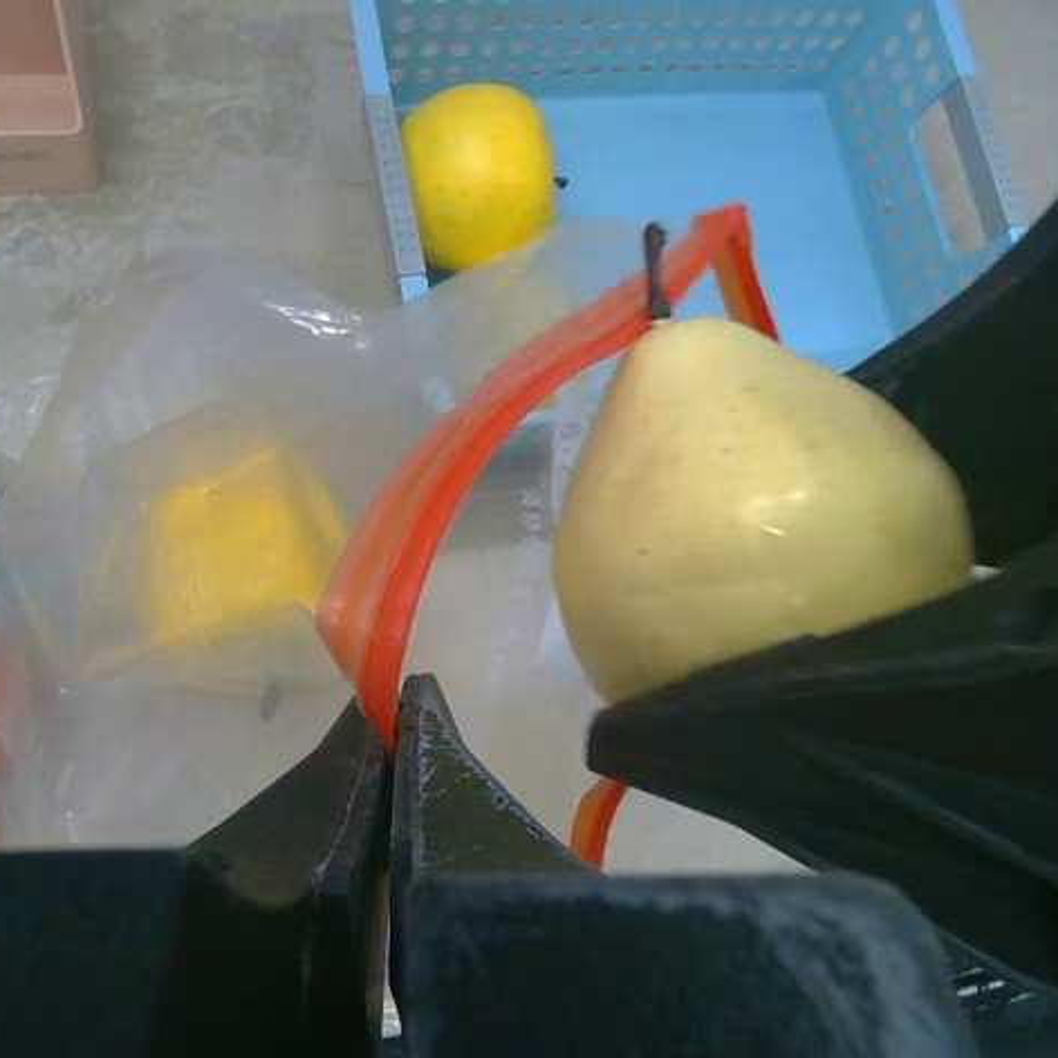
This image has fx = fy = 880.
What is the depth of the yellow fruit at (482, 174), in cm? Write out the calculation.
Actual span ≈ 7.0 cm
Edges: (466, 86), (498, 254)
Span in the image = √((498 − 466)² + (254 − 86)²) = 171 px
Distance = focal length × actual span / span in the image = 880 × 7.0 / 171 = 36.0 cm
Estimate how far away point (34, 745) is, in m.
0.331
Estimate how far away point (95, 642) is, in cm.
34.2
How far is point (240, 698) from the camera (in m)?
0.356
